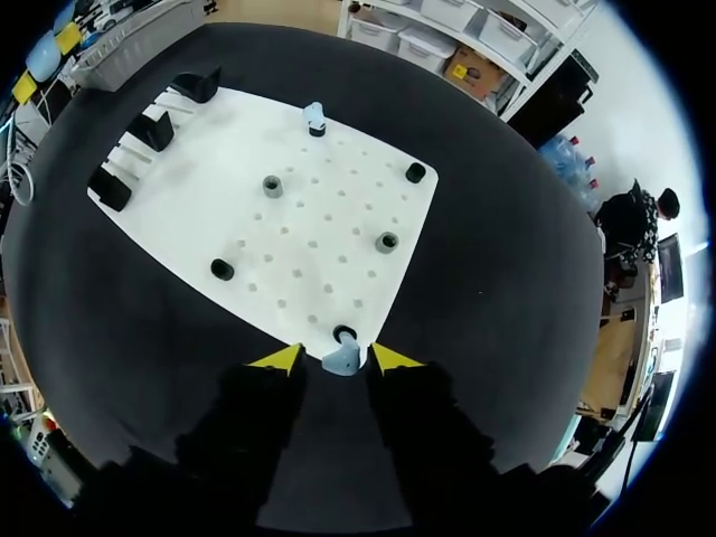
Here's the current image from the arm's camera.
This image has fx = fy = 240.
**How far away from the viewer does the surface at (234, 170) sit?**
5.7 inches

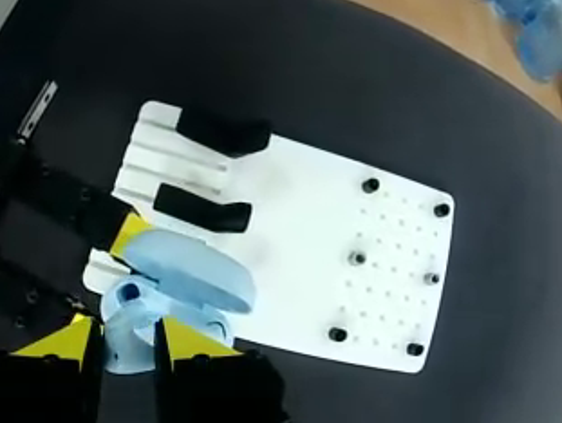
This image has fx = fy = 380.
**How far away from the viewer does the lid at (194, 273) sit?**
4.7 inches

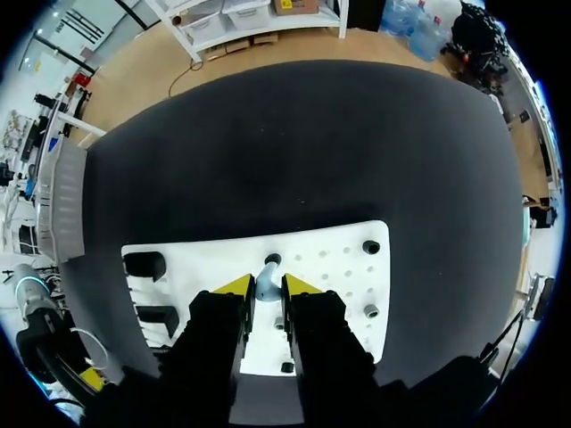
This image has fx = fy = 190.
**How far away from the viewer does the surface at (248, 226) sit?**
6.5 inches

